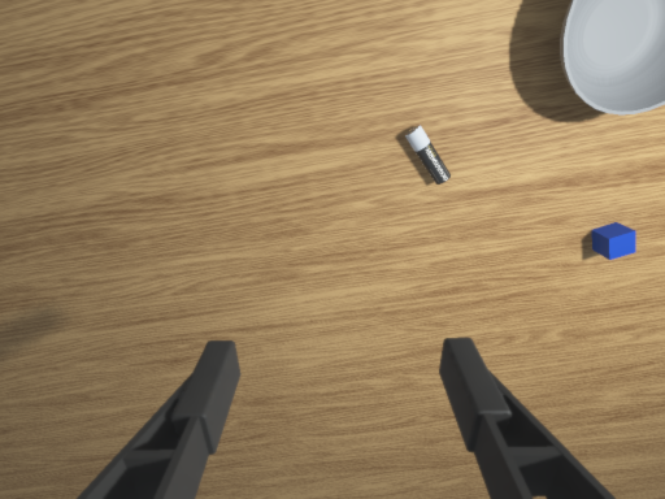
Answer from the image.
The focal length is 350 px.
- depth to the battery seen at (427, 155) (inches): 14.2
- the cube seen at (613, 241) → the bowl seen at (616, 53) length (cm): 19.4
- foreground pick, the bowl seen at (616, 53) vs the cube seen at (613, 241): bowl
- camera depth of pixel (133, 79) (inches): 13.6
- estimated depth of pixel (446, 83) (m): 0.350
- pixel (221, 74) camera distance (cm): 34.4
